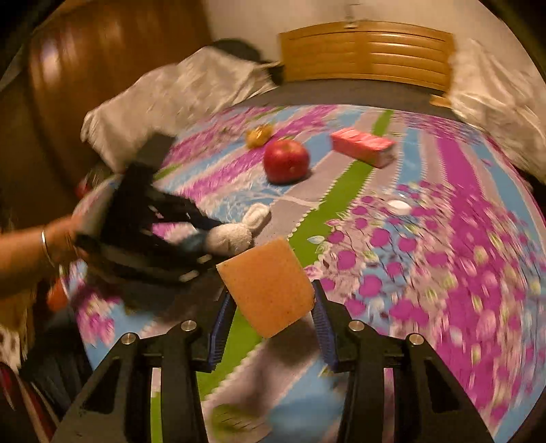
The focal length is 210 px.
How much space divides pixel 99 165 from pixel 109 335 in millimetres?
1341

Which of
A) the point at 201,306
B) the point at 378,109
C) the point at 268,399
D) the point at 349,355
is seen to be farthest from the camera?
the point at 378,109

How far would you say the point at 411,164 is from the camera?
0.301m

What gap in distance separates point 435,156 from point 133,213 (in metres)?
0.479

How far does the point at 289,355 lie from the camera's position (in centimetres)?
14.3

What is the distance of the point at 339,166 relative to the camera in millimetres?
342

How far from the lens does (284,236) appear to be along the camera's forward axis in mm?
242

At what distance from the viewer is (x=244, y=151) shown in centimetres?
48.0

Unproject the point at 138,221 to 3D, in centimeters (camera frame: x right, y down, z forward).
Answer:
(-9.5, -0.7, 12.6)

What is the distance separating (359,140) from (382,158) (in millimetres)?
58

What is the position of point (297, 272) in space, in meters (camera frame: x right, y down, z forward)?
(0.013, 0.022, 0.109)

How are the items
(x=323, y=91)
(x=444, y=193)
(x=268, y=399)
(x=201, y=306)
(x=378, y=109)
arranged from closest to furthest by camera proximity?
(x=268, y=399)
(x=201, y=306)
(x=444, y=193)
(x=378, y=109)
(x=323, y=91)

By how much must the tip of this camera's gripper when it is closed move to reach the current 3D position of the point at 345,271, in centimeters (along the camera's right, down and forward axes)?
(6.8, 0.1, 6.0)

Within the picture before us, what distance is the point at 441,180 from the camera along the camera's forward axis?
0.824 ft

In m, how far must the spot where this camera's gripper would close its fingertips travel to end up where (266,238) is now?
0.121

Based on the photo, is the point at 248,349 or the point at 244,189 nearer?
the point at 248,349

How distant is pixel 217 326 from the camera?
7.6 centimetres

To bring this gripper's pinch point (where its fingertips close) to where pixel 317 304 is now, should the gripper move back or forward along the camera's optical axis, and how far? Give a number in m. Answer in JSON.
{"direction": "back", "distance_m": 0.031}

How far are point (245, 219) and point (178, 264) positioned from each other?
11.5 cm

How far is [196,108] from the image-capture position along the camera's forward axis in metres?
1.265

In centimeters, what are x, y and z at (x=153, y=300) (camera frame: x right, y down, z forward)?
(-14.0, 8.0, 20.8)

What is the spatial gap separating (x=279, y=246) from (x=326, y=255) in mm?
111

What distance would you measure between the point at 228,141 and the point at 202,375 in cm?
58.6

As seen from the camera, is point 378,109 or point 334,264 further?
point 378,109

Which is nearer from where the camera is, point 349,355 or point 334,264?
point 349,355

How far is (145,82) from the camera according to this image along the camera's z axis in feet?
3.317

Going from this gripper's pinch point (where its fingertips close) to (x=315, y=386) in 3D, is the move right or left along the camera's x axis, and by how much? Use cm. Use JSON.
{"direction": "right", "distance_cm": 3.0}
